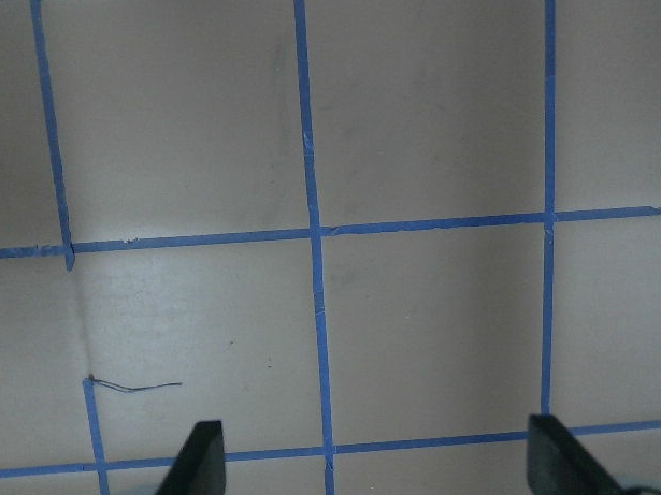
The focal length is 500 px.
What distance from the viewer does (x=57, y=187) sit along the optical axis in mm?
490

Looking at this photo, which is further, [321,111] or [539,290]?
[539,290]

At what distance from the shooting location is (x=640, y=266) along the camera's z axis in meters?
0.52

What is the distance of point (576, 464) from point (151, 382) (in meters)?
0.48

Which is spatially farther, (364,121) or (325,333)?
(325,333)

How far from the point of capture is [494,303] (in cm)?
51.9

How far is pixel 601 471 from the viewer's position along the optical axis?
0.11 metres

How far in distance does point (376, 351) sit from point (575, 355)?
213 mm

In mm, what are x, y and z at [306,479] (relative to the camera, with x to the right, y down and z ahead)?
(-26, 254, 546)

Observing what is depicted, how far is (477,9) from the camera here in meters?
0.47

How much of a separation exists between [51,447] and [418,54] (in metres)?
0.56

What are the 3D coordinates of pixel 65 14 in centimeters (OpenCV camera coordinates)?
(-24.6, -21.6, 46.4)

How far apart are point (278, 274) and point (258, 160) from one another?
0.12m

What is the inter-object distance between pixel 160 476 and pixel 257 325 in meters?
0.20

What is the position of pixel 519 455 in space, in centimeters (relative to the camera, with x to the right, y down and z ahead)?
(20.8, 23.0, 54.8)

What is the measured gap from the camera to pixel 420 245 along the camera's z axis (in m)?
0.51

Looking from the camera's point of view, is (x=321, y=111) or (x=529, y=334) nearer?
(x=321, y=111)

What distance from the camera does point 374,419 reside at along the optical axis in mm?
536

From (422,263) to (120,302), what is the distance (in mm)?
310

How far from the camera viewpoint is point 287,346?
0.52 meters

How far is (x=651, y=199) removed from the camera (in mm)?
505
